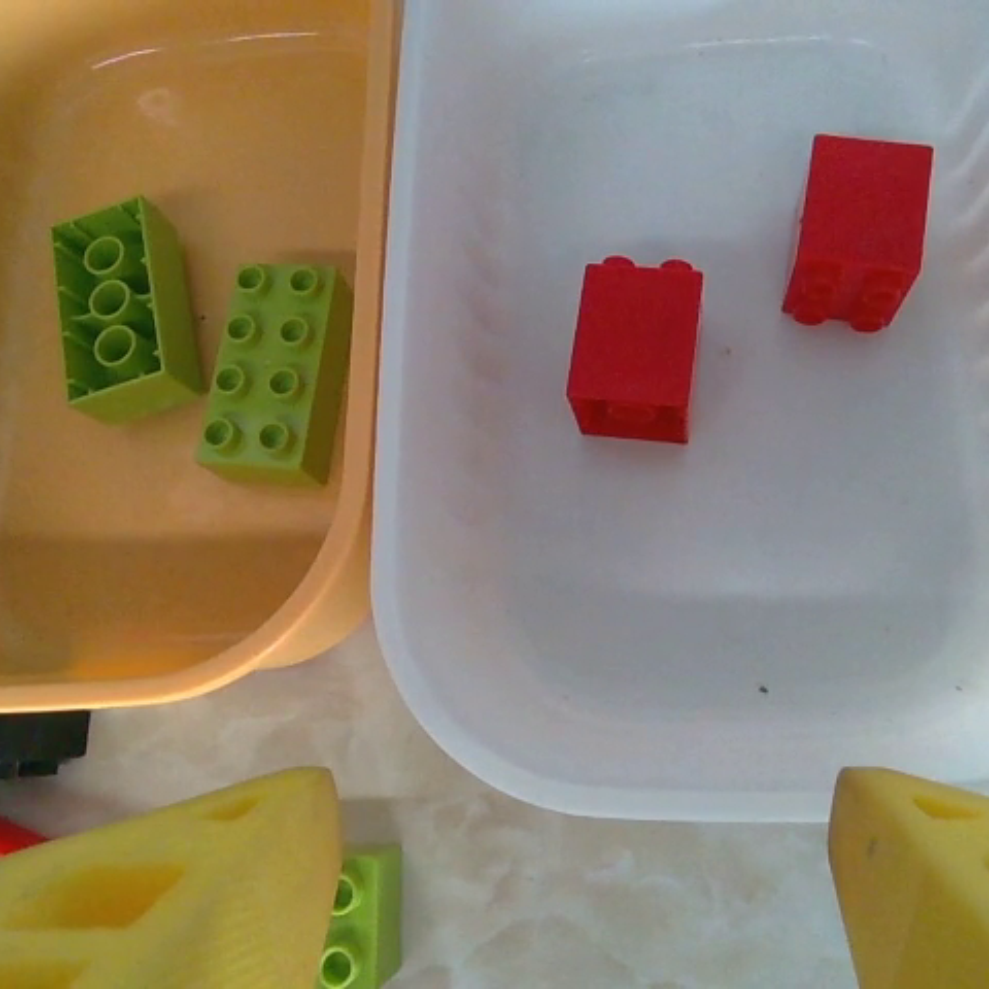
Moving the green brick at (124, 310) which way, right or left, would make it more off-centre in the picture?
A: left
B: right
A
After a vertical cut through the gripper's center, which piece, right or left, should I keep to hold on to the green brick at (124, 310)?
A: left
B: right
A
